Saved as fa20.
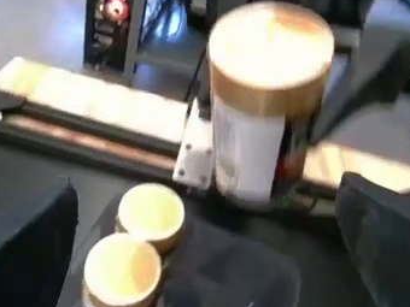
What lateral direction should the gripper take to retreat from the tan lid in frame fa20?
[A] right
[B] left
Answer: B
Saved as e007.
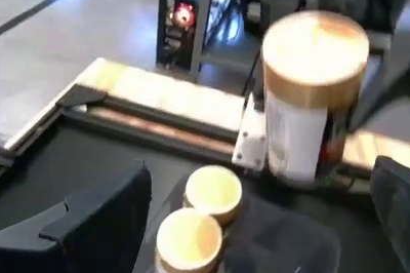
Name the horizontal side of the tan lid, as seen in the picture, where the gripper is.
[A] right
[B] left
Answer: B
